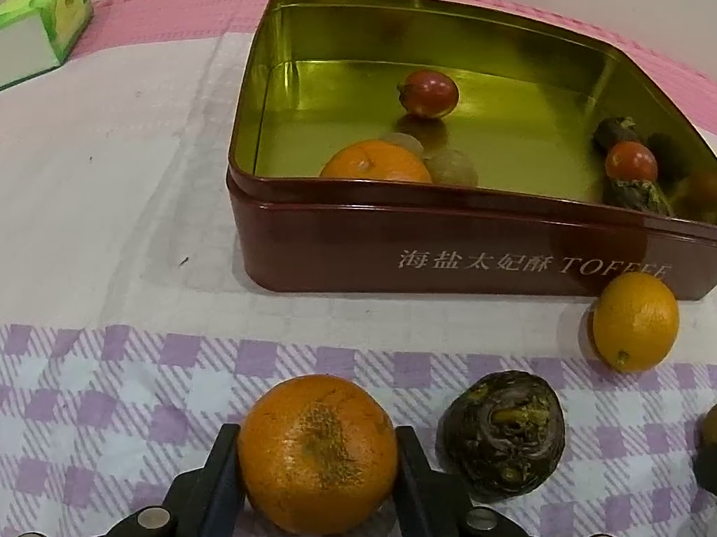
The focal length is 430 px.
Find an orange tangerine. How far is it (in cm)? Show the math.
Pixel: (317, 454)
Opposite edges: (237, 455), (397, 455)
Size in the image = 397 − 237 = 160 px
Real size ≈ 3.8 cm
Distance from the camera = focal length × real size / size in the image = 430 × 3.8 / 160 = 10.2 cm
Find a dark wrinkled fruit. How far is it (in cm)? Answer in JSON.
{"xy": [503, 444], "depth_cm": 10.7}
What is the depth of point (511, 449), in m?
0.106
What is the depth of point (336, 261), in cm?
13.8
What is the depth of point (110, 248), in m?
0.163
